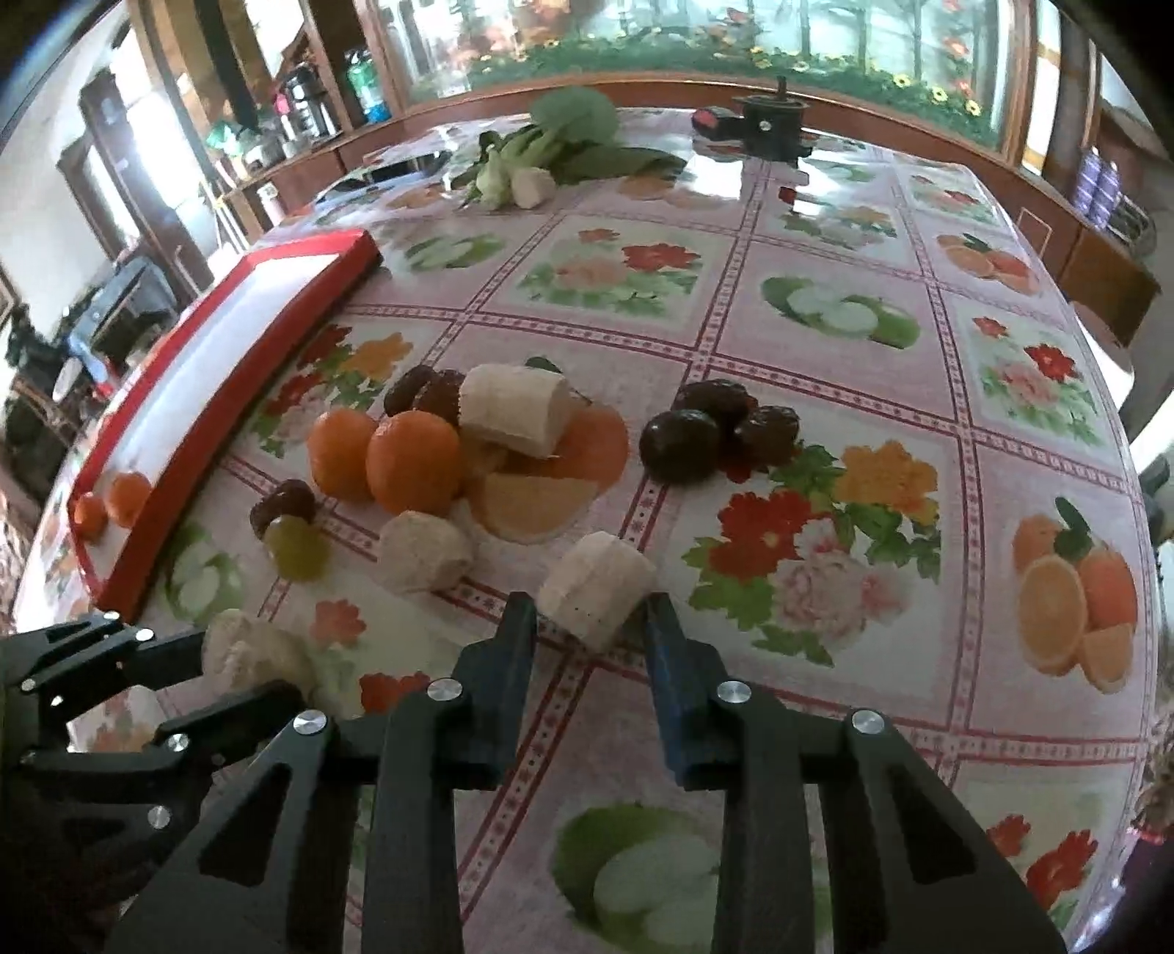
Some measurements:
If the orange at (413, 452) were nudged slightly to the right in the image, would the gap between it and the beige chunk at (601, 577) in the photo shrink?
Options: no | yes
Answer: yes
From the camera's view, which side of the beige chunk at (601, 577) should you push, right or left, to slide it away from the orange at (413, 452)?
Options: left | right
Answer: left
Could the gripper sweep through the whole right half of the photo and hit the part of the red-rimmed white tray at (246, 329)?
Options: no | yes
Answer: no
